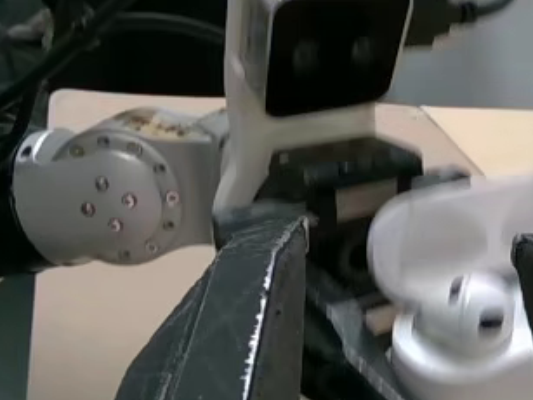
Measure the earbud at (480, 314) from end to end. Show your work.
Real size ≈ 1.6 cm
Opposite edges: (425, 301), (513, 323)
Size in the image = √((513 - 425)² + (323 - 301)²) = 91 px
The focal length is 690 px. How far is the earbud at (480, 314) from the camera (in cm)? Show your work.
Distance = focal length × real size / size in the image = 690 × 1.6 / 91 = 12.1 cm
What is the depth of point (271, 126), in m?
0.200
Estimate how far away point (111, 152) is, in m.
0.254
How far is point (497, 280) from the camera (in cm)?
12.8
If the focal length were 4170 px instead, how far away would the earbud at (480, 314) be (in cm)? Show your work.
Distance = focal length × real size / size in the image = 4170 × 1.6 / 91 = 73.3 cm
